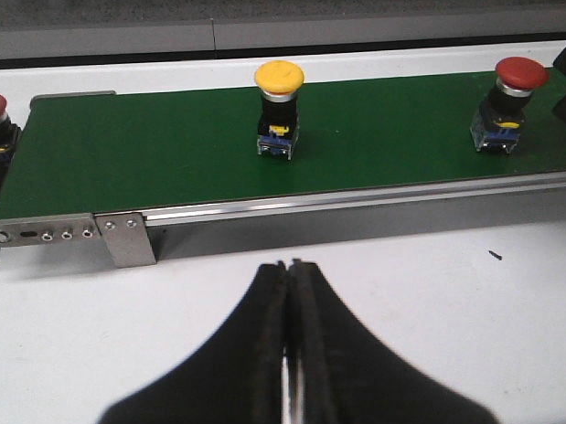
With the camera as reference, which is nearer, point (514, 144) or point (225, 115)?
point (514, 144)

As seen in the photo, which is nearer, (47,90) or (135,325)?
(135,325)

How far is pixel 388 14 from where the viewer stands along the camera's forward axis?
57.2 centimetres

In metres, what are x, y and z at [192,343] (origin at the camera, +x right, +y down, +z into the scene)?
(-0.068, 0.099, 0.346)

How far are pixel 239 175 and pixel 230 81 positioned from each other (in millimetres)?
242

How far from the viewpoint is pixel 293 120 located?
35.0 cm

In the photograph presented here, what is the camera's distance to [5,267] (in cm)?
38.4

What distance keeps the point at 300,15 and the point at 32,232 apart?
1.326 ft

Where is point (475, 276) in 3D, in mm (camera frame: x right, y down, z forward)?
(164, 55, 386)

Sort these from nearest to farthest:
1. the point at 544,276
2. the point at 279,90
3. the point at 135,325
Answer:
the point at 279,90 → the point at 135,325 → the point at 544,276

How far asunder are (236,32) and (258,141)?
0.902ft

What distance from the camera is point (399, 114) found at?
1.361 feet

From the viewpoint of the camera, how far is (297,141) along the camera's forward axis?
15.35 inches

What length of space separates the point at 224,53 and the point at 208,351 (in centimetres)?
57.5

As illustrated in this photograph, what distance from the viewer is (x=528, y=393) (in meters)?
0.326

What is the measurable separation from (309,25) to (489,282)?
38.4 cm

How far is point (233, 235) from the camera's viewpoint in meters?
0.410

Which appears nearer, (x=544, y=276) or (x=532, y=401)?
(x=532, y=401)

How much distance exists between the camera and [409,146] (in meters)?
0.386

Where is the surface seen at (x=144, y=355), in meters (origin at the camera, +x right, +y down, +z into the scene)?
(-0.102, 0.106, 0.339)

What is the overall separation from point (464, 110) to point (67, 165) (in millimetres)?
355

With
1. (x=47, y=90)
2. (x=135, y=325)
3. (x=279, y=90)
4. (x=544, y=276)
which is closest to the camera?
(x=279, y=90)

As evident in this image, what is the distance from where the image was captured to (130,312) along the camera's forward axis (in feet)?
1.183
